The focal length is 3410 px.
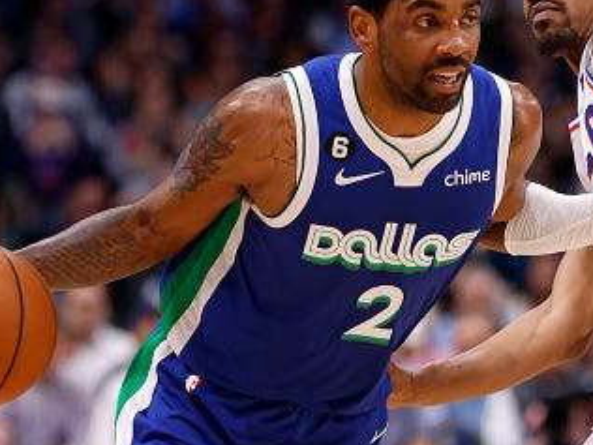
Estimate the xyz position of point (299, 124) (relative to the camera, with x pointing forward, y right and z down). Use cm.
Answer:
(889, 1, -25)

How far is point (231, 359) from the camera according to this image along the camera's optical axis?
9.24 meters

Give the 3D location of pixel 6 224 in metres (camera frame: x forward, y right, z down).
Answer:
(22.99, -1.95, 0.01)

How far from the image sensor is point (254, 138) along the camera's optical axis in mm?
8773

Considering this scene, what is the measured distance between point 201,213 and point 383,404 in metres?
1.10

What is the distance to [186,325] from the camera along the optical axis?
31.0ft

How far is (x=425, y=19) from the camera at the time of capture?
8.81 metres

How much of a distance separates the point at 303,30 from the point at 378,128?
18.3m

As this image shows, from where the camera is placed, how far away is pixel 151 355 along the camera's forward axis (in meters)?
9.67

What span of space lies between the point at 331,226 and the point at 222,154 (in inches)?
14.5

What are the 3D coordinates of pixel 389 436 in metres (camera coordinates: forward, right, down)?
(17.96, 0.49, 1.13)

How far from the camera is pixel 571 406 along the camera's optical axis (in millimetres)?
16654

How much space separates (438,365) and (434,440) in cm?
721

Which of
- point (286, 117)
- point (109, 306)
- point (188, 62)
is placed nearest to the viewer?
point (286, 117)

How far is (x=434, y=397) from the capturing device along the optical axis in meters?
10.7

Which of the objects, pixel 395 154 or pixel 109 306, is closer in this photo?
pixel 395 154

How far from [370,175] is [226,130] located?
45cm

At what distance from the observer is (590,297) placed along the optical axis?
10.8m

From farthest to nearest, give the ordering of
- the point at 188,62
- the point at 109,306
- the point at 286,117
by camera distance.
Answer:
the point at 188,62 > the point at 109,306 > the point at 286,117

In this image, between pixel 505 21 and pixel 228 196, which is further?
pixel 505 21

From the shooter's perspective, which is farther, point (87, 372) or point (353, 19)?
point (87, 372)

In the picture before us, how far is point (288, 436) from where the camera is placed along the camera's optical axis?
9.26m

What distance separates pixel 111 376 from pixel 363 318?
8.57 meters
